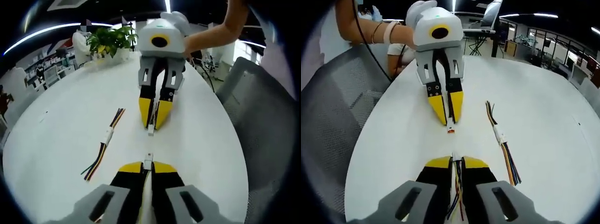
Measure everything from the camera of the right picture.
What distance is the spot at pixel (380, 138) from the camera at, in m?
0.15 m
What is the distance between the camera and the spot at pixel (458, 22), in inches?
4 in
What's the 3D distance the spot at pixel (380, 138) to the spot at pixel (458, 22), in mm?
213 mm
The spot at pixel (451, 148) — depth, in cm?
14 cm
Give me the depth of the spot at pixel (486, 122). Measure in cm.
17 cm
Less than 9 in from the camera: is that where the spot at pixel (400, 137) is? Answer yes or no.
yes
